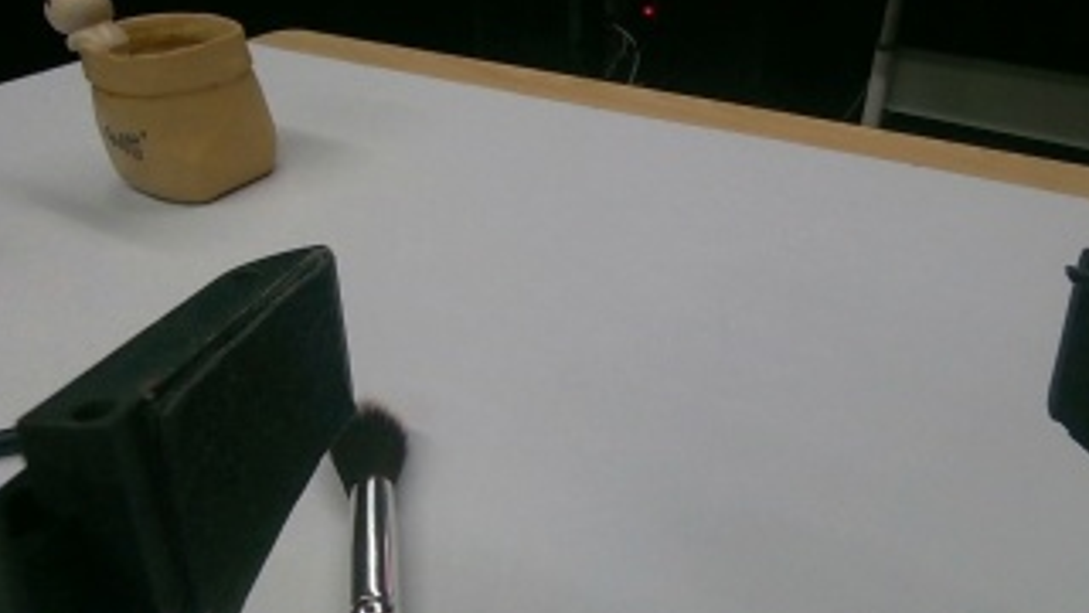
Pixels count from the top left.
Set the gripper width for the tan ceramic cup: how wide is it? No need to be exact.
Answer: Roughly 8 centimetres.
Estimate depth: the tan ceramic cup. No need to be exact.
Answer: 35 centimetres from the camera.
